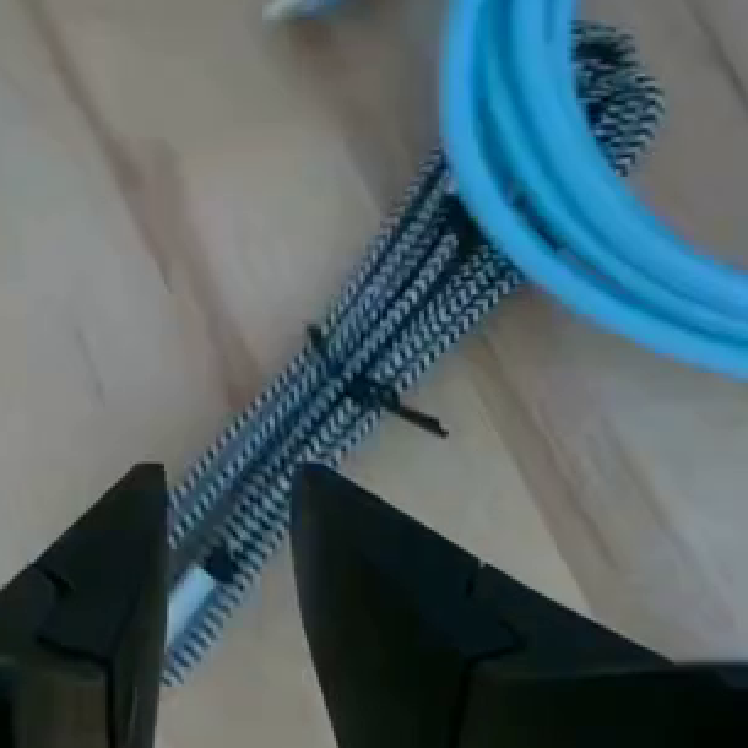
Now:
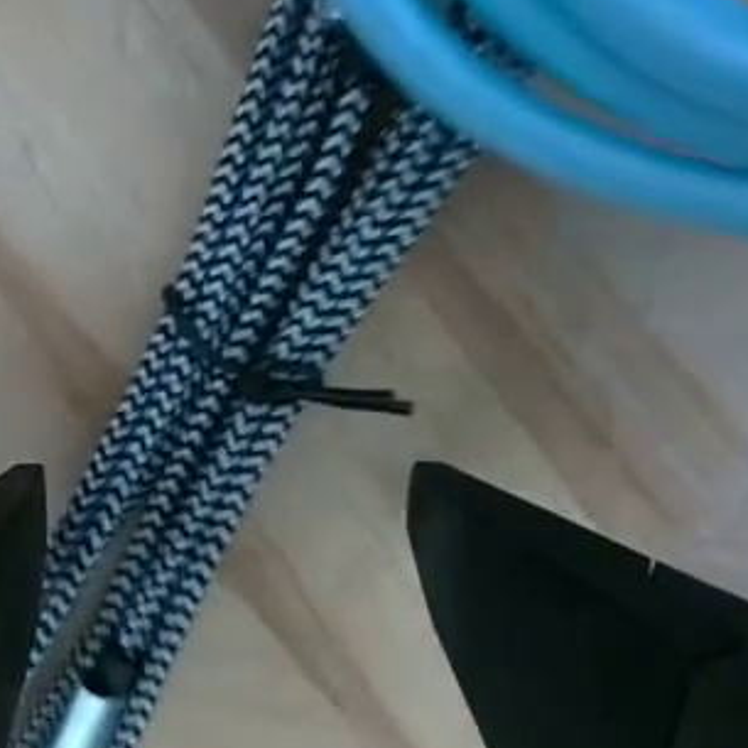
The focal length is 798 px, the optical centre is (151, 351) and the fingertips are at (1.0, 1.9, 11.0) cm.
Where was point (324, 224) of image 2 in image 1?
[417, 307]
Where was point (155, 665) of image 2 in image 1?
[248, 566]
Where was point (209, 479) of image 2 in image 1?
[313, 448]
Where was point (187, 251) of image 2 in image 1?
[330, 306]
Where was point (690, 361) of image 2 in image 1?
[632, 449]
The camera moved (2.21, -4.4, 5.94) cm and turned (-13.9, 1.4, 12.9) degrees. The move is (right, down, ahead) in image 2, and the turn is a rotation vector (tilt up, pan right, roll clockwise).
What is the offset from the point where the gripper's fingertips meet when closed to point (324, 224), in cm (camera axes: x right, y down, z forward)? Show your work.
Match in image 1: (417, 307)
Lens distortion: small
With the camera's turn undone = (417, 307) rotated by (13.9, -1.4, -12.9) degrees = (369, 49)
Parallax in y = 49 − 224 = -175 px
Pixels from centre = 49 − 351 = -302 px
Depth = (focal length × move down − pixels from centre × move ahead) / parallax = (798 × (-4.4) − (-302) × 5.94) / (-175) = (-3511.2 − (-1793.88)) / (-175) = -1717.32 / (-175) = 9.8 cm
Right of the camera = (x − centre x) × depth / focal length = (324 − 151) × 9.8 / 798 = 2.1 cm
Down from the camera = (y − centre y) × depth / focal length = (224 − 351) × 9.8 / 798 = -1.6 cm
Offset = (right, down, depth) − fingertips = (2.1, -1.6, 9.8) − (1.0, 1.9, 11.0) = (1.1, -3.5, -1.2) cm
Between the fingers? no
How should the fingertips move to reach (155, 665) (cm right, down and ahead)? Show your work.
Match in image 1: (248, 566)
Lens distortion: small
With the camera's turn undone = (248, 566) rotated by (13.9, -1.4, -12.9) degrees = (248, 345)
Parallax in y = 345 − 665 = -320 px
Pixels from centre = 345 − 351 = -6 px
Depth = (focal length × move down − pixels from centre × move ahead) / parallax = (798 × (-4.4) − (-6) × 5.94) / (-320) = (-3511.2 − (-35.64)) / (-320) = -3475.56 / (-320) = 10.9 cm
Right of the camera = (x − centre x) × depth / focal length = (155 − 151) × 10.9 / 798 = 0.1 cm
Down from the camera = (y − centre y) × depth / focal length = (665 − 351) × 10.9 / 798 = 4.3 cm
Offset = (right, down, depth) − fingertips = (0.1, 4.3, 10.9) − (1.0, 1.9, 11.0) = (-0.9, 2.4, -0.1) cm
Between the fingers? no
